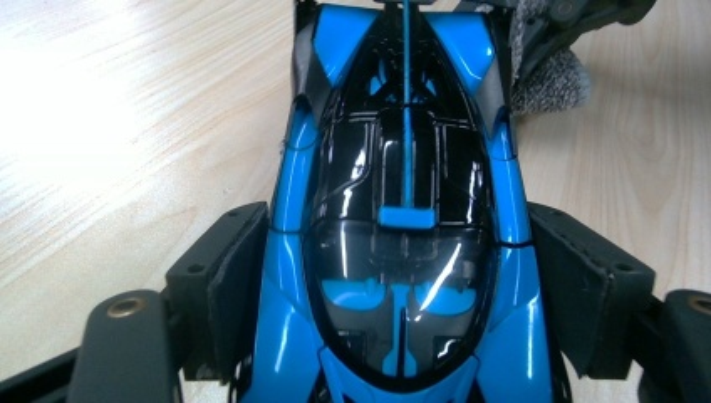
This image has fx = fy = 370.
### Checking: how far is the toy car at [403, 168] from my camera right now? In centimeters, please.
8.1 cm

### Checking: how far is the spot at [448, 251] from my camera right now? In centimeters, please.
7.6 cm

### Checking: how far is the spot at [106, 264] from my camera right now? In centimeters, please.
12.6 cm

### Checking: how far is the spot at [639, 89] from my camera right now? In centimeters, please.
22.9 cm

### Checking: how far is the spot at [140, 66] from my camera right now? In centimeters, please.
20.7 cm

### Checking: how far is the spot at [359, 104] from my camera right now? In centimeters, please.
8.6 cm

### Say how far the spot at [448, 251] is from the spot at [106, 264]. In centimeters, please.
11.9 cm

